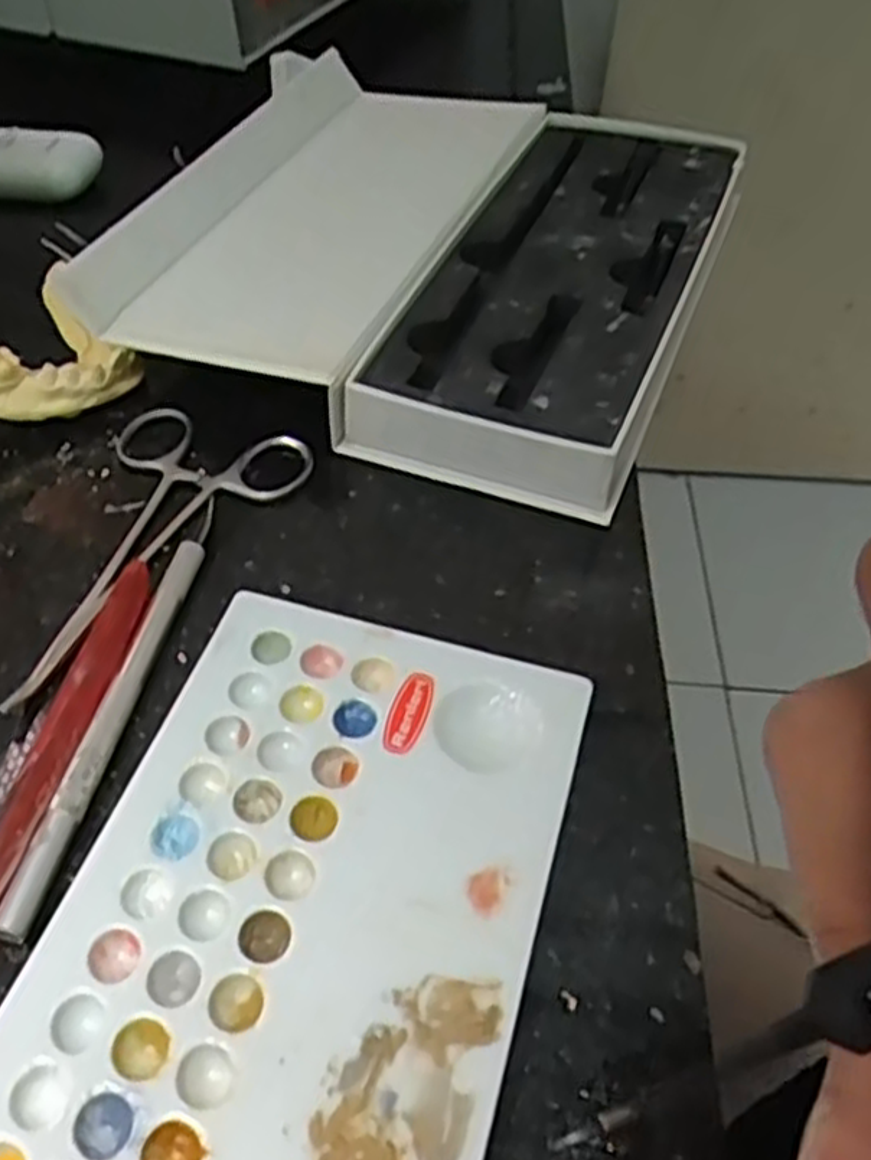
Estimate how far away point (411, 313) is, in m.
0.35
